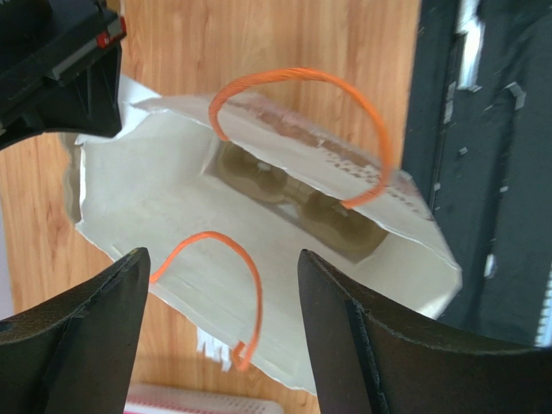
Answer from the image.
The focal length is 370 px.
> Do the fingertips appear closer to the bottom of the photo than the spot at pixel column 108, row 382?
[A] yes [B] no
[B] no
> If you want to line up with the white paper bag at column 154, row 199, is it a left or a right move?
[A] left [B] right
[A] left
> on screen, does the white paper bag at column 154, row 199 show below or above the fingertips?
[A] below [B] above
[B] above
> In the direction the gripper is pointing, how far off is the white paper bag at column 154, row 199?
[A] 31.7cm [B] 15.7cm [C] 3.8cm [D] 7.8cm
[B] 15.7cm
